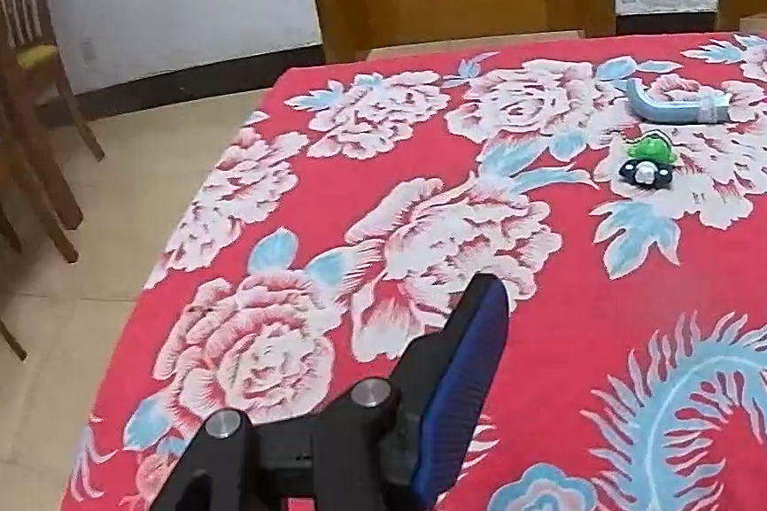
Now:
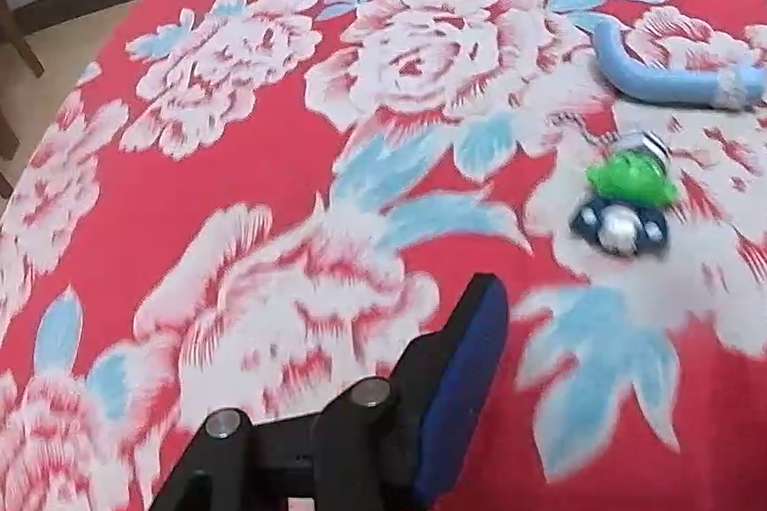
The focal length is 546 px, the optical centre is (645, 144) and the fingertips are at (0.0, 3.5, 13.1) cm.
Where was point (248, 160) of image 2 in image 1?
[417, 158]
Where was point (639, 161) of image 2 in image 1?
[655, 140]
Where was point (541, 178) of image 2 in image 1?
[601, 158]
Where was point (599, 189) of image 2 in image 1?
[632, 156]
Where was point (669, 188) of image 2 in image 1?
[673, 157]
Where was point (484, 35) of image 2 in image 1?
[558, 94]
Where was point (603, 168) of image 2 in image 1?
[634, 148]
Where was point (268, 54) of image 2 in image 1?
[413, 106]
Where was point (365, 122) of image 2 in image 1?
[492, 138]
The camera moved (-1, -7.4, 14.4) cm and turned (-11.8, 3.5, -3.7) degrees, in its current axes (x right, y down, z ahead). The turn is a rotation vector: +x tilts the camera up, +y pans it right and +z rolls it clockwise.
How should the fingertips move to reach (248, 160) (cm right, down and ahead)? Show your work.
In image 1: (417, 158)
Lens distortion: large, but it has little effect on this depth
Without the rotation = (417, 158) rotated by (11.8, -3.5, 3.7) degrees = (375, 27)
Shift in y = 27 - 160 = -133 px
Pixels from centre = 27 - 144 = -117 px
Depth = (focal length × move down - pixels from centre × move ahead) / shift = (546 × (-7.4) - (-117) × 14.4) / (-133) = (-4040.4 - (-1684.8)) / (-133) = -2355.6 / (-133) = 17.7 cm
Right of the camera ≈ -16.0 cm
Down from the camera ≈ 0.7 cm
Offset = (right, down, depth) - fingertips = (-16.0, 0.7, 17.7) - (0.0, 3.5, 13.1) = (-16.0, -2.8, 4.6) cm
Would the fingertips close on that exact spot? no
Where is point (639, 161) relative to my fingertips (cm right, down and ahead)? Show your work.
In image 1: (655, 140)
Lens distortion: small
Without the rotation = (655, 140) rotated by (11.8, -3.5, 3.7) degrees = (625, 25)
Shift in y = 25 - 161 = -136 px
Pixels from centre = 25 - 144 = -119 px
Depth = (focal length × move down - pixels from centre × move ahead) / shift = (546 × (-7.4) - (-119) × 14.4) / (-136) = (-4040.4 - (-1713.6)) / (-136) = -2326.8 / (-136) = 17.1 cm
Right of the camera = (x - centre x) × depth / focal length = (639 - 645) × 17.1 / 546 = -0.2 cm
Down from the camera = (y - centre y) × depth / focal length = (161 - 144) × 17.1 / 546 = 0.5 cm
Offset = (right, down, depth) - fingertips = (-0.2, 0.5, 17.1) - (0.0, 3.5, 13.1) = (-0.2, -3.0, 4.0) cm
Would the fingertips close on that exact spot? no
